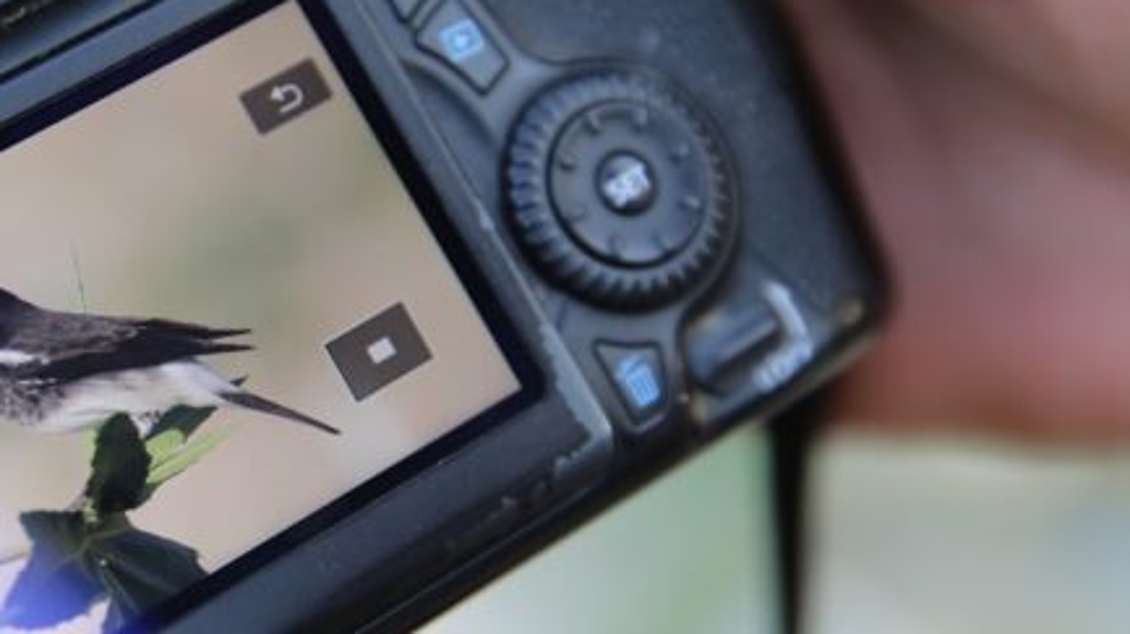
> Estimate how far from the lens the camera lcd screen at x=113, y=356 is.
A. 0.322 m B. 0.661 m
A
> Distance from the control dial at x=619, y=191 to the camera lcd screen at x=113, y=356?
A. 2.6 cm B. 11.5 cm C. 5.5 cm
C
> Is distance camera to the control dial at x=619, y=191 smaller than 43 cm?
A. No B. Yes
B
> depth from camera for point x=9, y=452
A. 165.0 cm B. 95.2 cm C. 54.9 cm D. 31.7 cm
D
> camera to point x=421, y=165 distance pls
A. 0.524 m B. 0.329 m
B
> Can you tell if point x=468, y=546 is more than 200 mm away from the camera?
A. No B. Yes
B
